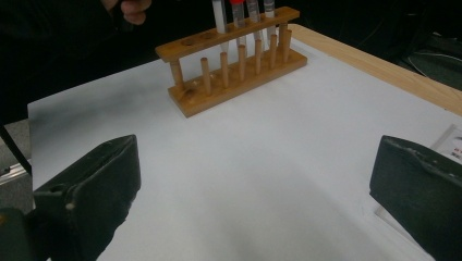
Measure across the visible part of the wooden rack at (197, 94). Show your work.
True size ≈ 19.9 cm
Edge pixels: (174, 81), (289, 43)
Size in pixels = √((289 - 174)² + (81 - 43)²) = 121 px
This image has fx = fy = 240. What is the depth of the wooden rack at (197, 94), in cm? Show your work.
Depth = focal length × true size / size in pixels = 240 × 19.9 / 121 = 39.5 cm
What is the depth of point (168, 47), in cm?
32.3
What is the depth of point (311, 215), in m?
0.232
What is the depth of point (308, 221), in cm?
22.9
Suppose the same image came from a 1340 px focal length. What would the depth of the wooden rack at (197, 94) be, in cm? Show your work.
Depth = focal length × true size / size in pixels = 1340 × 19.9 / 121 = 220.4 cm
